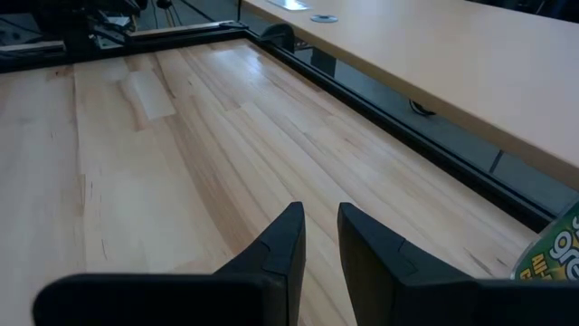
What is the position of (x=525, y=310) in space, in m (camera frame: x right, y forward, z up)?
(0.028, 0.034, -0.017)

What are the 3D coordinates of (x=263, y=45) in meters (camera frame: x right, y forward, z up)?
(-0.065, 0.704, 0.286)

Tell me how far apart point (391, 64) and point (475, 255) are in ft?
1.238

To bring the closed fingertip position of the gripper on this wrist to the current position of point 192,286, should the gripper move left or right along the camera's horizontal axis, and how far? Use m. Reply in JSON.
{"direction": "left", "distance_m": 0.022}

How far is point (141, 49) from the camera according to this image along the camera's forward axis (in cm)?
65.7

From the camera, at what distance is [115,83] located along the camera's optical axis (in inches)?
20.88

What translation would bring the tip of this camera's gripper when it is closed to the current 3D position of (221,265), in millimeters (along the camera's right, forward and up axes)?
(-73, 151, -72)

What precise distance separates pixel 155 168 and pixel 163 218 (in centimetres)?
8.4

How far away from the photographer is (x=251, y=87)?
0.533 meters

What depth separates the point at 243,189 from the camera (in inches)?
13.13

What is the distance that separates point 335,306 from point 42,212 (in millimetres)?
307

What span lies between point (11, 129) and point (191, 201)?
0.318m

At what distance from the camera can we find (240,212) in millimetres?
307

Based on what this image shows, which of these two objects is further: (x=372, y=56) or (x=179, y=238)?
(x=372, y=56)

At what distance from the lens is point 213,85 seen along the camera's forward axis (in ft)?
1.758

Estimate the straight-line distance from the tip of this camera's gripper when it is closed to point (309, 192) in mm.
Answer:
226

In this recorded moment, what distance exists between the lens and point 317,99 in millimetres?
506

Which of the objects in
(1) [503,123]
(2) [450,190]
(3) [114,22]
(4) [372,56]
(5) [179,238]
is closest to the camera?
(5) [179,238]

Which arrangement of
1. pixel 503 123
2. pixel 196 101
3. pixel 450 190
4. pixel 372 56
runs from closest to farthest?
pixel 450 190 < pixel 503 123 < pixel 196 101 < pixel 372 56

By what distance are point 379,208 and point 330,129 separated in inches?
6.24

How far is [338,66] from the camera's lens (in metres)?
0.631

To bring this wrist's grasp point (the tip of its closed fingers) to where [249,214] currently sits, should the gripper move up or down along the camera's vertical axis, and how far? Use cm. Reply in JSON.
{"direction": "down", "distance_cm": 3.4}

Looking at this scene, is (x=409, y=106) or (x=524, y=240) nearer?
(x=524, y=240)

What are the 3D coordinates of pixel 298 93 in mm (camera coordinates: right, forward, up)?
(15, 519, 125)

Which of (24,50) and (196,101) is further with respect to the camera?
(24,50)

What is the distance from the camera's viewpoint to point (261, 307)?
0.040 metres

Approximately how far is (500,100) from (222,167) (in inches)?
16.83
